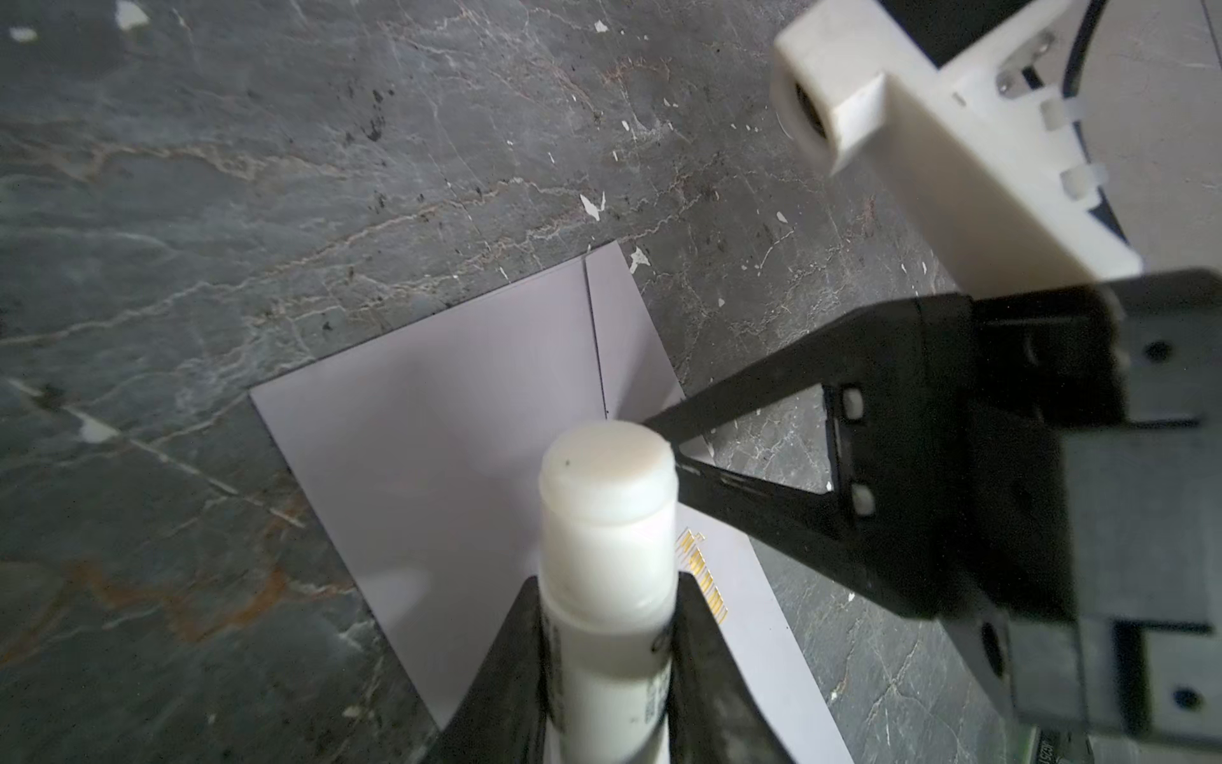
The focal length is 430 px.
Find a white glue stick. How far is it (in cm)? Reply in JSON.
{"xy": [608, 484], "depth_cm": 6.3}
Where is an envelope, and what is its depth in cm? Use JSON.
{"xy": [414, 428], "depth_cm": 10.4}
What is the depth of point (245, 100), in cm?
9.5
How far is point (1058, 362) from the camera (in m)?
0.072
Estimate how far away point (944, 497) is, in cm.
9.0
